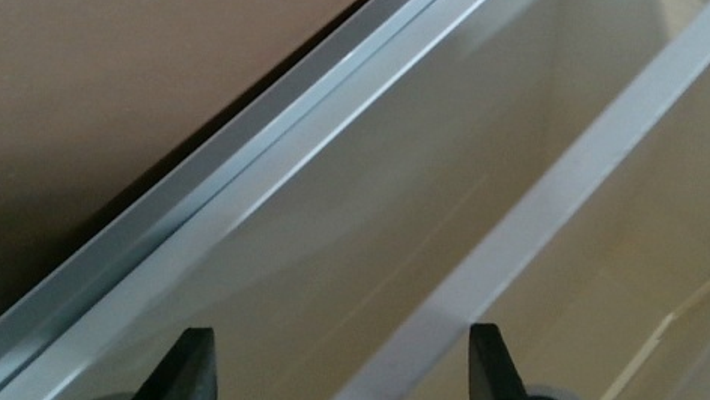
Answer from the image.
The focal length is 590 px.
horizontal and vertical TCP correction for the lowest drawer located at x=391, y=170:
Right: 1.4 centimetres; up: 4.3 centimetres
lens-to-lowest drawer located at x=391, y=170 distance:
21.3 centimetres
